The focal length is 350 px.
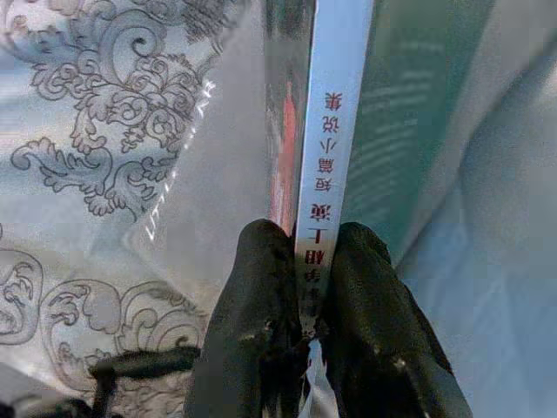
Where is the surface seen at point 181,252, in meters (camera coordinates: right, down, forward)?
(-0.082, 0.039, 0.304)

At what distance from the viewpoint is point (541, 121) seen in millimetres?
252

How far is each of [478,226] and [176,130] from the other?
0.296 metres

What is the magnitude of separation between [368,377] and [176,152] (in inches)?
13.76

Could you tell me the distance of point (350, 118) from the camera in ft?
0.205

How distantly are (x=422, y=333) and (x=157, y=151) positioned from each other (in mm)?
358

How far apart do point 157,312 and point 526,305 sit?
33.1 cm

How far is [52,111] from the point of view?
362 millimetres

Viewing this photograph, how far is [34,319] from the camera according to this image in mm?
374

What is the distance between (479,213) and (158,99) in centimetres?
31.8

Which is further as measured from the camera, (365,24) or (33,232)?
(33,232)

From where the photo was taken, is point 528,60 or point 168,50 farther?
point 168,50

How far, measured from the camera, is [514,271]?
227 mm

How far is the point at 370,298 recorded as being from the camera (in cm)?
6.5

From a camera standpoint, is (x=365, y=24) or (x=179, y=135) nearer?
(x=365, y=24)

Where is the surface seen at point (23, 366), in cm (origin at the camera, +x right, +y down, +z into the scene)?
(-26.3, 16.5, 37.1)

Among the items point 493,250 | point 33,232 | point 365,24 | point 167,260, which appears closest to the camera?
point 365,24

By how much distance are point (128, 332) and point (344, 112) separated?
1.277 feet

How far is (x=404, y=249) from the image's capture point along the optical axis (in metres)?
0.299

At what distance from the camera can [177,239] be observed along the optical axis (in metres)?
0.303

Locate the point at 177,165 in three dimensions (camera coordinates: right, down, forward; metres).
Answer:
(-0.083, -0.035, 0.297)

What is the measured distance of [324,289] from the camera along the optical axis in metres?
0.077

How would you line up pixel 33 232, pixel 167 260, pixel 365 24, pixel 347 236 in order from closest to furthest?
pixel 365 24
pixel 347 236
pixel 167 260
pixel 33 232
